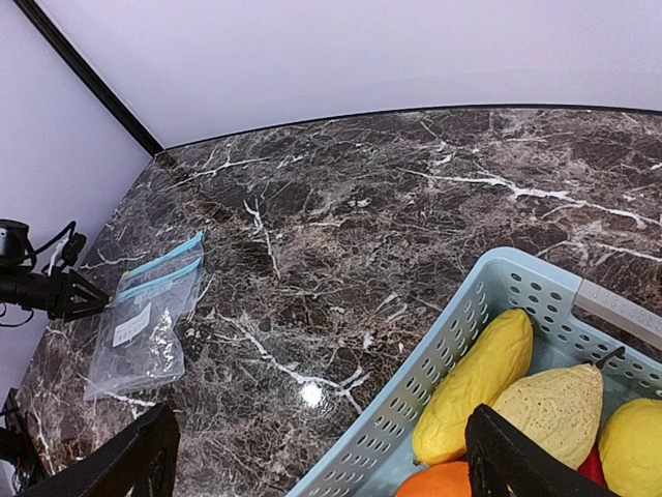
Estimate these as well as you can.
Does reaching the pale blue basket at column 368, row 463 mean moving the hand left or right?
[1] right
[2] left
[1] right
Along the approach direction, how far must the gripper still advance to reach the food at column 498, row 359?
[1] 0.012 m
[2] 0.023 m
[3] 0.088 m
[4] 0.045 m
[3] 0.088 m
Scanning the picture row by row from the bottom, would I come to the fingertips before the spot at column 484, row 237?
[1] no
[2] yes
[2] yes
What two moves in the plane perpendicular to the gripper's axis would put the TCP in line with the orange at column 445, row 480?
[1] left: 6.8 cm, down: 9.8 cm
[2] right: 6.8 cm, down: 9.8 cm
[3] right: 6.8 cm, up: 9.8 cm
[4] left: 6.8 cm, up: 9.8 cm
[2] right: 6.8 cm, down: 9.8 cm
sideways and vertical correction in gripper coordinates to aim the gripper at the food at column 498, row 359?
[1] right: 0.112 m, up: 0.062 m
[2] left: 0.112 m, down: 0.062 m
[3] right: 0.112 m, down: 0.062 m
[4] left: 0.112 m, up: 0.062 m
[3] right: 0.112 m, down: 0.062 m
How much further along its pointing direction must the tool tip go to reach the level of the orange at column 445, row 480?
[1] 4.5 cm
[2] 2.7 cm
[2] 2.7 cm
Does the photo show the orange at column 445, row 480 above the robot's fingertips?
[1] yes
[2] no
[2] no
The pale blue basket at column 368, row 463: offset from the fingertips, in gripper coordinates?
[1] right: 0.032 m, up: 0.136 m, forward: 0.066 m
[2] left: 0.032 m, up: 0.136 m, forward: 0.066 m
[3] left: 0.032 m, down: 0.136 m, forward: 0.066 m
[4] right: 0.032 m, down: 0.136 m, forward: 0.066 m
[4] right: 0.032 m, down: 0.136 m, forward: 0.066 m
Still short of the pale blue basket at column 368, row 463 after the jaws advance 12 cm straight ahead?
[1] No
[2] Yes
[1] No
